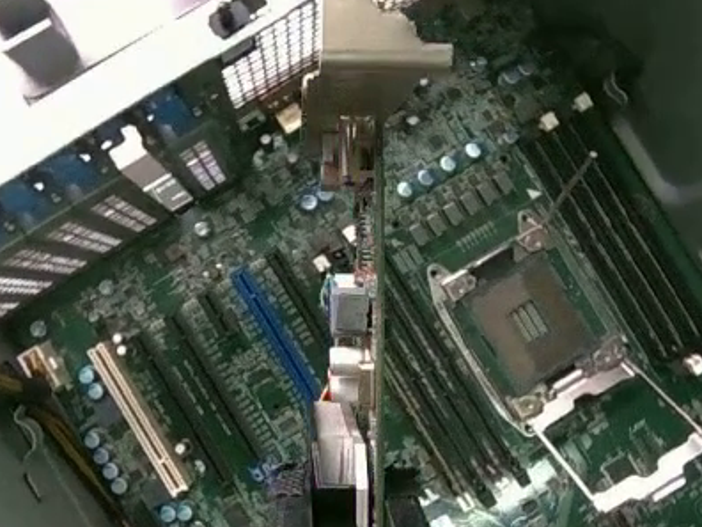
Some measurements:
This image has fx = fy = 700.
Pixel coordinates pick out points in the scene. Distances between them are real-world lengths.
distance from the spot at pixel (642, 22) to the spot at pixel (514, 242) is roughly 12 centimeters
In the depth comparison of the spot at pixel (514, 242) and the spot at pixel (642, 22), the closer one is the spot at pixel (642, 22).
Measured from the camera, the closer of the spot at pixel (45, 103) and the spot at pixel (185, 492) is the spot at pixel (45, 103).
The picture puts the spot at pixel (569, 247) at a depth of 37 centimeters.
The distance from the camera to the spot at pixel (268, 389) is 36 centimeters.
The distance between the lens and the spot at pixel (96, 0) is 38 centimeters.
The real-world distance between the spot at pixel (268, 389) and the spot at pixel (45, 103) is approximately 19 centimeters.
